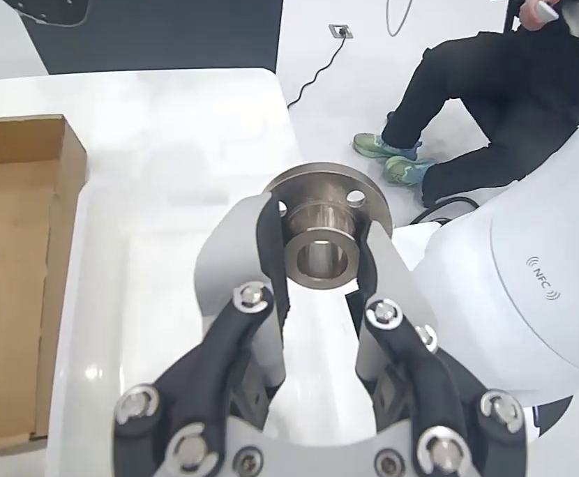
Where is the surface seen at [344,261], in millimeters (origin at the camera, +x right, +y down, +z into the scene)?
(21, 9, 128)

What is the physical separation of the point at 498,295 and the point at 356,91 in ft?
5.100

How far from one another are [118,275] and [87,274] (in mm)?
31

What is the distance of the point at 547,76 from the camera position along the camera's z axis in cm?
85.8

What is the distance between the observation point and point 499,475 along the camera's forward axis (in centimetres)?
6.0

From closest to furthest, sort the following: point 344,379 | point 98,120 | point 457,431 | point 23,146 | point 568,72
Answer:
point 457,431
point 344,379
point 23,146
point 98,120
point 568,72

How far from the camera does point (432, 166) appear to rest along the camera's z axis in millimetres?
1229

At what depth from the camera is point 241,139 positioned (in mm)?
475

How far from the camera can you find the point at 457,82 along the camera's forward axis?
101.0 cm

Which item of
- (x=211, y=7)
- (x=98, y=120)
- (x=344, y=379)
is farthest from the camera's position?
(x=211, y=7)

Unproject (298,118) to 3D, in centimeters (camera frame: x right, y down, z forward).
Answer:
(4.3, -54.7, 150.2)

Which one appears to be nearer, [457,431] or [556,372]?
[457,431]

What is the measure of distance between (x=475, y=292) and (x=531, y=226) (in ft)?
0.274

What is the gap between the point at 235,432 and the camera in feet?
0.214

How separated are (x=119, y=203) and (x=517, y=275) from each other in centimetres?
43.7

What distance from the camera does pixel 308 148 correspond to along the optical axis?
1.437 metres

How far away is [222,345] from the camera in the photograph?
77 mm

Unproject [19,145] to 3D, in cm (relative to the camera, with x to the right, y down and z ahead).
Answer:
(-31.1, -10.7, 39.3)

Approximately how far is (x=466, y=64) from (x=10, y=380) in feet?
4.112

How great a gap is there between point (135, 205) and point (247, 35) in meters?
0.915

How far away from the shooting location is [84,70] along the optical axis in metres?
1.093

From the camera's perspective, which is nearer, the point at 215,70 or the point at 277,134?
the point at 277,134

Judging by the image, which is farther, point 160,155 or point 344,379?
point 160,155
